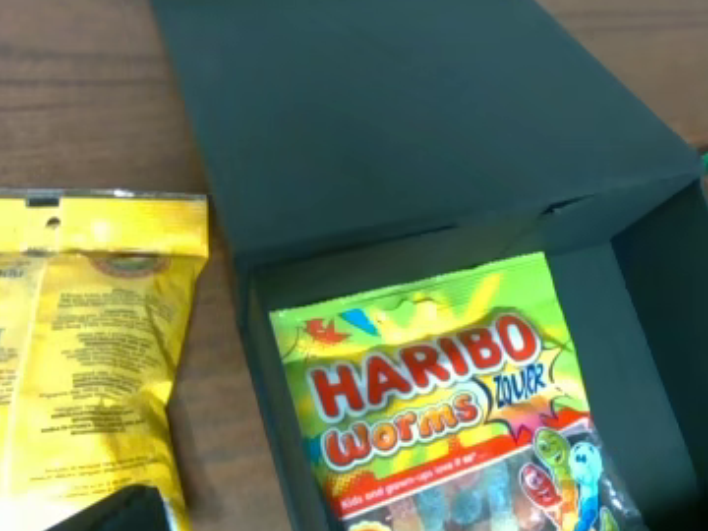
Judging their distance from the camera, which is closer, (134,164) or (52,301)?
(52,301)

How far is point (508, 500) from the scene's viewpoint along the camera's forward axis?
10.30 inches

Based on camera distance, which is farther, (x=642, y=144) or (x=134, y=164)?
(x=134, y=164)

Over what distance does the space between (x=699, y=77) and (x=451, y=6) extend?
172mm

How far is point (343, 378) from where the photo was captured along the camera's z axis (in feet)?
0.888

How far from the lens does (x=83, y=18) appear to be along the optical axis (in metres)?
0.326

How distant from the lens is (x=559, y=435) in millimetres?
280

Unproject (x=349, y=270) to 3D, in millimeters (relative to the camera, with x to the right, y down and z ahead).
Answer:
(-1, 2, 251)

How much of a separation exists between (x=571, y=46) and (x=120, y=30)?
0.727 ft

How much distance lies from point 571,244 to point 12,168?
256 millimetres

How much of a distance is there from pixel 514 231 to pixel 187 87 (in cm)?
15.0

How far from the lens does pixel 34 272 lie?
260 millimetres

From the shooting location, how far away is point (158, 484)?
0.234m

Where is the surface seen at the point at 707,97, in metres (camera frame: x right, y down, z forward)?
(0.224, -0.107, 0.382)

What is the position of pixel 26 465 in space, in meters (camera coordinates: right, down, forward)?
(-0.104, 0.064, 0.217)

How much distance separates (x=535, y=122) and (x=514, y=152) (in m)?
0.025

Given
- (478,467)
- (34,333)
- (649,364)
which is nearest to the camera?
(34,333)

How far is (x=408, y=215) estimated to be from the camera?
0.234 meters

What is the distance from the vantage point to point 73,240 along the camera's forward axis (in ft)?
0.916

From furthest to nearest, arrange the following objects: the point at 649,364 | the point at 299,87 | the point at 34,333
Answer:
the point at 649,364
the point at 299,87
the point at 34,333

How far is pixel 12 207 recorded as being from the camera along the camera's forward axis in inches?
11.26

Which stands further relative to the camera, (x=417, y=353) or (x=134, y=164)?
(x=134, y=164)

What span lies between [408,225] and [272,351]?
0.065 metres
